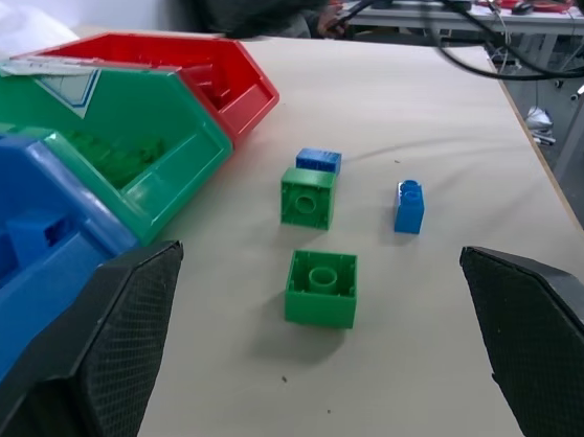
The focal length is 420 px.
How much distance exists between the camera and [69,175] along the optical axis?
173 mm

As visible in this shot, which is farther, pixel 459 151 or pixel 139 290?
pixel 459 151

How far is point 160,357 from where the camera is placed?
85mm

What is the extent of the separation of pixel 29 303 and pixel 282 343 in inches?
3.84

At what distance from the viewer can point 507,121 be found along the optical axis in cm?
39.7

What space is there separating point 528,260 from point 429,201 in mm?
203

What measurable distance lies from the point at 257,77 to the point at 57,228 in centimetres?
23.6

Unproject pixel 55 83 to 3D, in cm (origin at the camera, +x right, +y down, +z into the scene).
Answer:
(-16.1, -9.3, 28.2)

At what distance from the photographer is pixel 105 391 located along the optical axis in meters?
0.061

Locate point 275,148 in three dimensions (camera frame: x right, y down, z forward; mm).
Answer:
(-14, -58, 349)

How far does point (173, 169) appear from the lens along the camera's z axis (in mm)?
232

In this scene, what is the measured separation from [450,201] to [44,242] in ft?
0.781

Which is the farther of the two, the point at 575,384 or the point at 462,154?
the point at 462,154

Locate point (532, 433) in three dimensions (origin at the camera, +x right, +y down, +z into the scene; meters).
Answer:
(0.043, 0.039, 0.072)

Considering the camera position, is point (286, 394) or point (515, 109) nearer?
point (286, 394)

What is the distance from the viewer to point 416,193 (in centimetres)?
24.6

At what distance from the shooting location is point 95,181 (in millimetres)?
182

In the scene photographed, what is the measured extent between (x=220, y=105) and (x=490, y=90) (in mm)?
333

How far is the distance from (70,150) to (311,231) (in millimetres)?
135

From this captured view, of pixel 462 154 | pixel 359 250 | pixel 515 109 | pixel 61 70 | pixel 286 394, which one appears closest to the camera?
pixel 286 394

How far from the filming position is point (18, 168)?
6.63 inches

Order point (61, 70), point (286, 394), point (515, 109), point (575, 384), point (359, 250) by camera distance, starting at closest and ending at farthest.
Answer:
point (575, 384) < point (286, 394) < point (359, 250) < point (61, 70) < point (515, 109)

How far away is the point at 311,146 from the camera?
0.353m
